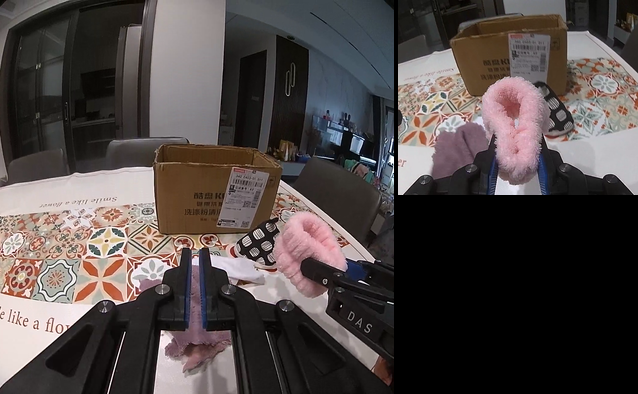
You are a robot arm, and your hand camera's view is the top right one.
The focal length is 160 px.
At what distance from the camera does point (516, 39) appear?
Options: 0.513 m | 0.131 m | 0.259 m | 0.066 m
0.259 m

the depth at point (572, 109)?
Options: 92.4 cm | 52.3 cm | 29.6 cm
29.6 cm

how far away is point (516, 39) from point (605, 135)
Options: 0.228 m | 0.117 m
0.228 m

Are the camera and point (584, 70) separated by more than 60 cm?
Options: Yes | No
No

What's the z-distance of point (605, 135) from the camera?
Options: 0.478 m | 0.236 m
0.236 m

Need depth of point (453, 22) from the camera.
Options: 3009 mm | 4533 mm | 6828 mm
3009 mm

